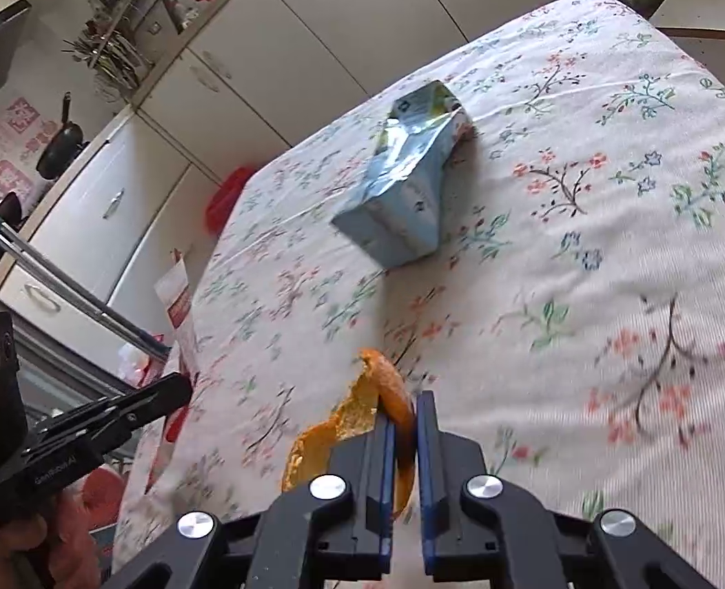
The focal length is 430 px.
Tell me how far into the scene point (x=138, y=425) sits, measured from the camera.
0.199 m

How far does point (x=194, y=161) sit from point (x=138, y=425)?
1.606 m

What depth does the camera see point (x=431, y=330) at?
0.195 m

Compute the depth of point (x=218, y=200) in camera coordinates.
1.506 m

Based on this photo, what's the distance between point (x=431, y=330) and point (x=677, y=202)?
0.126 m

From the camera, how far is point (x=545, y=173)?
0.201 m

